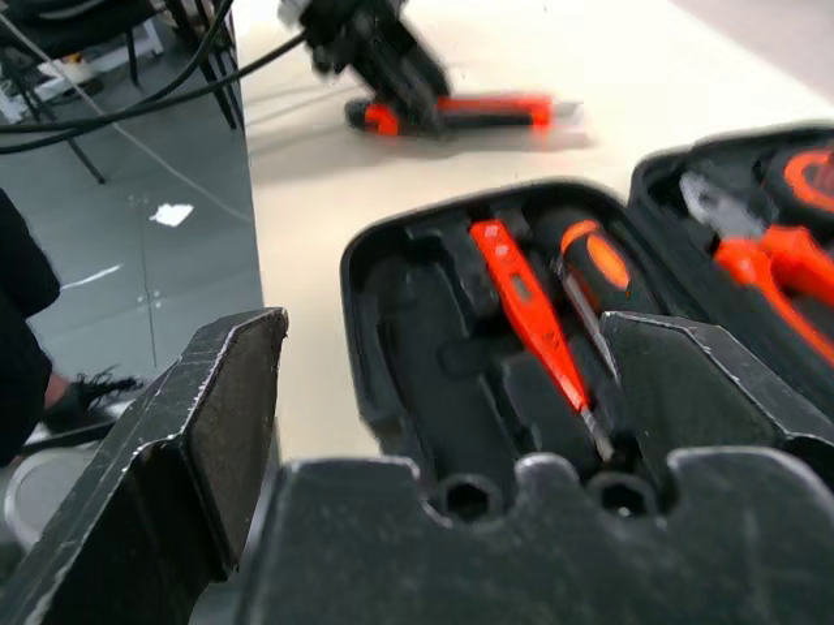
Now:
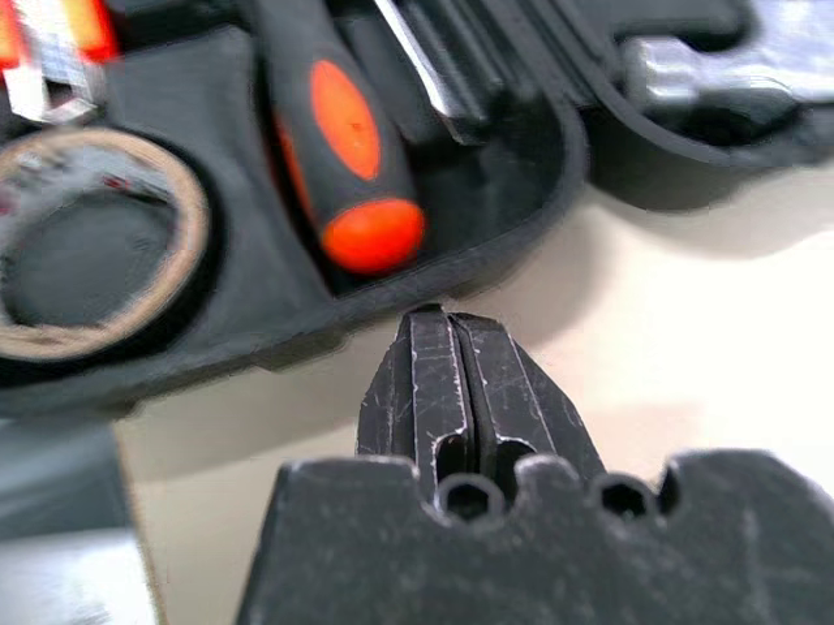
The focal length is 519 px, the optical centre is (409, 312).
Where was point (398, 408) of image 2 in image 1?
on the gripper
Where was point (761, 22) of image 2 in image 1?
out of view
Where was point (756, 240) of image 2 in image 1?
out of view
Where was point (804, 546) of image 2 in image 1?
on the gripper
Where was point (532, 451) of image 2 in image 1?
on the gripper
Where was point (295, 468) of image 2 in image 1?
on the gripper
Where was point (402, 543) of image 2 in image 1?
on the gripper
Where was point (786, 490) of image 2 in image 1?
on the gripper
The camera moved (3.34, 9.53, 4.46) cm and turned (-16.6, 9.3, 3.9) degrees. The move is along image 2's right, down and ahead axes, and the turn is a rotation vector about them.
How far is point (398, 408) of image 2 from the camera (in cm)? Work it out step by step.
Match in image 1: it moves with the camera, so can't triangulate
Depth ≈ 6.9 cm
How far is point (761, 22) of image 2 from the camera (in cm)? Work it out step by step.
Match in image 1: out of view, so can't triangulate
Depth ≈ 13.1 cm
